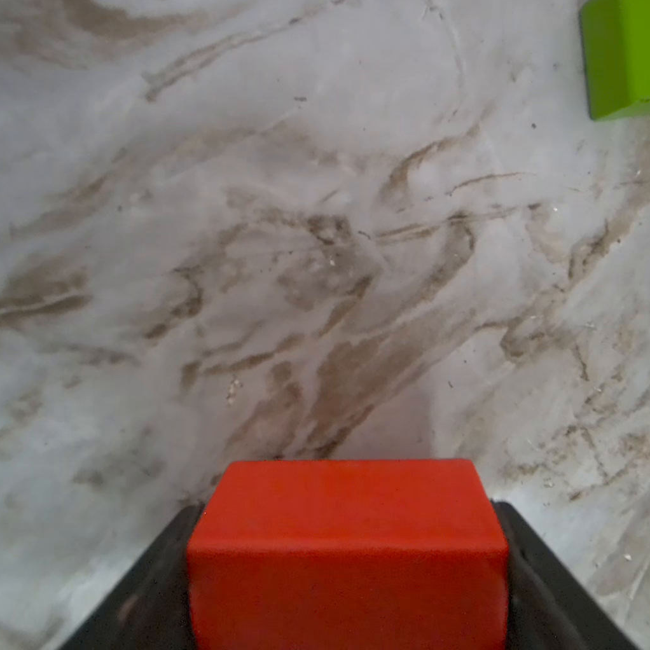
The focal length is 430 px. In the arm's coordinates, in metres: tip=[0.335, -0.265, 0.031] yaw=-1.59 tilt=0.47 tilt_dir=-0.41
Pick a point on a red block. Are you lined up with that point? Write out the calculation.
Red block: at (344, 547)
Where the gripper would land: (348, 537)
Offset right in the image ~ -0.004 m
Offset up in the image ~ 0.008 m (measured in the arm's xy plane; from this camera angle, the point appears below the landing spot)
Image right, in the arm's axes = (cos(yaw), sin(yaw)) = (cos(-1.59), sin(-1.59)) = (-0.019, -1.000)
Image up, in the arm's axes = (-sin(yaw), cos(yaw)) = (1.000, -0.019)
Move = offset right * image right + offset up * image up = -0.004 * (-0.019, -1.000) + 0.008 * (1.000, -0.019) = (0.008, 0.004) m
New position = tip + move = (0.335, -0.265) + (0.008, 0.004) = (0.343, -0.261) m
Length of the move = sqrt(0.008**2 + 0.004**2) = 0.009 m
Lined up (within 0.02 m)? 0.009 < 0.02, so yes
